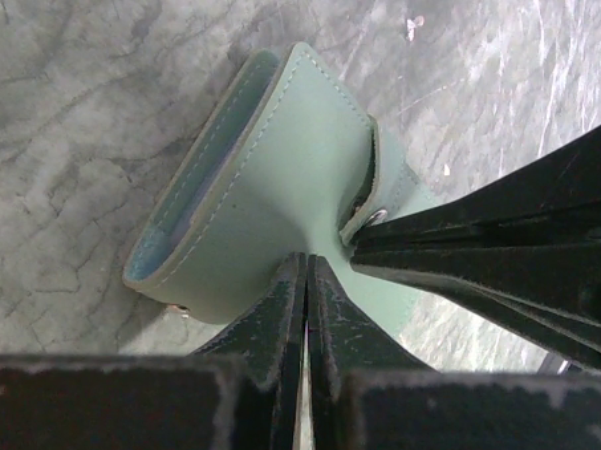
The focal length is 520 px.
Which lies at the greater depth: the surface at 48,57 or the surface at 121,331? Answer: surface at 121,331
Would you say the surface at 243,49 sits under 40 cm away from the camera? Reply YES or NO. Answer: YES
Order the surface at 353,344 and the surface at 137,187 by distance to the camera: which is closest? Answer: surface at 353,344
